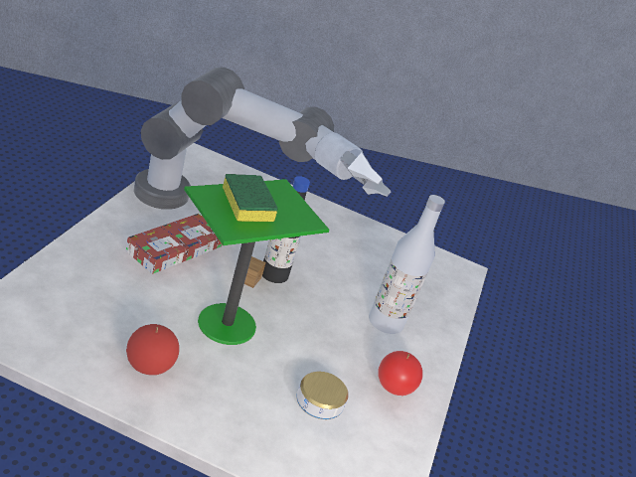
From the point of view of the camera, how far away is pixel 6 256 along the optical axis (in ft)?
8.193

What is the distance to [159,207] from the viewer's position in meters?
1.622

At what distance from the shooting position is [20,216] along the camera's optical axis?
2.688 m

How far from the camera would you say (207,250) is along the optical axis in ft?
5.059

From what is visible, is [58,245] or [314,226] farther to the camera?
[58,245]

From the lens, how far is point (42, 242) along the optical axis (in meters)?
2.601

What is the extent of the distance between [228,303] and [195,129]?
403 millimetres

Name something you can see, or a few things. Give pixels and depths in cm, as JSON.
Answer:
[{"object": "can", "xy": [322, 395], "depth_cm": 125.2}, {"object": "bottle", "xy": [406, 272], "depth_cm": 140.2}, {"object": "box", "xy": [172, 243], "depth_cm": 148.0}, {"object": "sponge", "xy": [249, 198], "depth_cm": 120.3}]

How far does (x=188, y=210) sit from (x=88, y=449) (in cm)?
76.6

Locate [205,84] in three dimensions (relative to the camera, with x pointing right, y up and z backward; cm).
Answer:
(-21.8, 29.7, -144.9)

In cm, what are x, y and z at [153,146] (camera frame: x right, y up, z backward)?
(-34.1, 19.1, -155.9)

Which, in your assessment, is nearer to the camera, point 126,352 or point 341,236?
point 126,352

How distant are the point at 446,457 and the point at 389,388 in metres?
1.077

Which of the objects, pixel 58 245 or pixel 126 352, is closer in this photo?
pixel 126 352

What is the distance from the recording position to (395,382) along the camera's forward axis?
1.306m

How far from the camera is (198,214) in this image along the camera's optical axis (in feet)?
5.207

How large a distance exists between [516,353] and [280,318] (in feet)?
5.289

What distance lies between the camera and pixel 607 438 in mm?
2538
